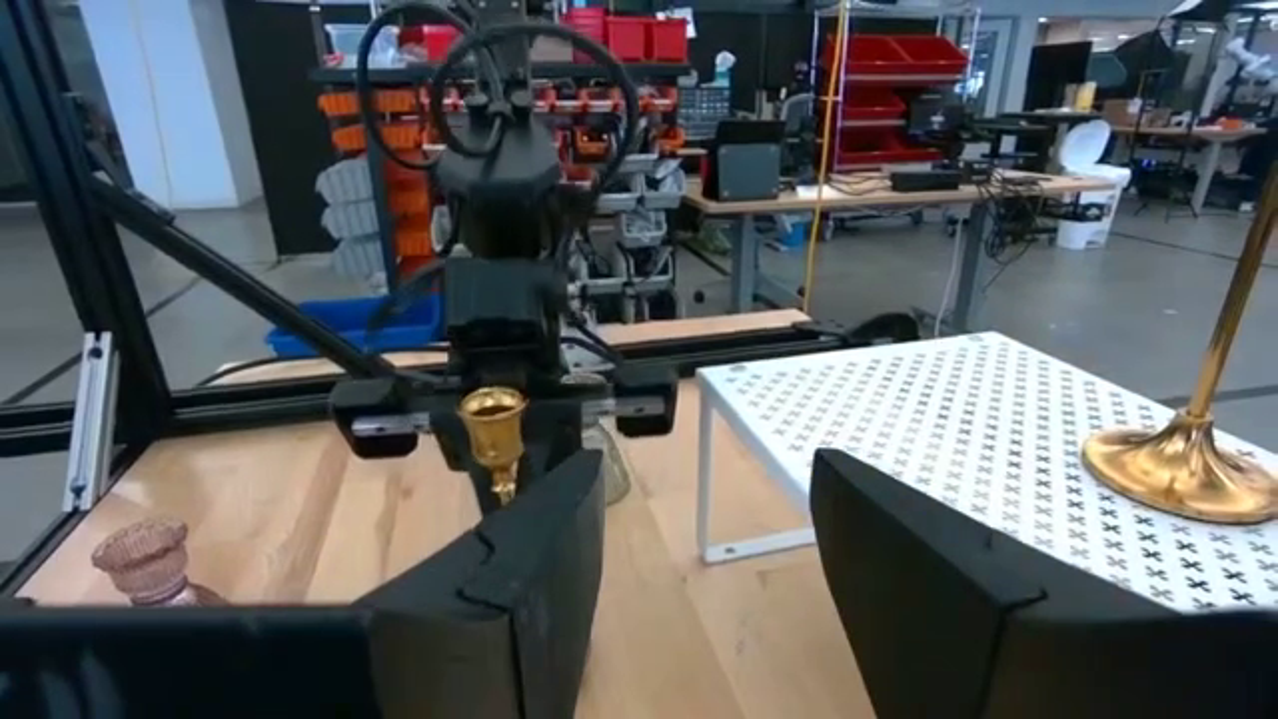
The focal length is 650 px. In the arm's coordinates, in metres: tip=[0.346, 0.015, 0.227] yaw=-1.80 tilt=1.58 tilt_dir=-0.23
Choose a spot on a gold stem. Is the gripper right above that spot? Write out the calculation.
Gold stem: pixel (1219, 342)
Spot straight below the gripper: below the image
Offset right in the image: about 0.218 m
Offset up in the image: about 0.147 m
Image right, in the arm's axes = (cos(yaw), sin(yaw)) = (cos(-1.80), sin(-1.80)) = (-0.227, -0.974)
Image up, in the arm's axes = (-sin(yaw), cos(yaw)) = (0.974, -0.227)
Move = offset right * image right + offset up * image up = 0.218 * (-0.227, -0.974) + 0.147 * (0.974, -0.227) = (0.094, -0.246) m
Target = tip + move = (0.346, 0.015) + (0.094, -0.246) = (0.440, -0.231) m
Distance to move = sqrt(0.094^2 + (-0.246)^2) = 0.263 m
Lined up (within 0.02 m)? 0.263 >= 0.02, so no
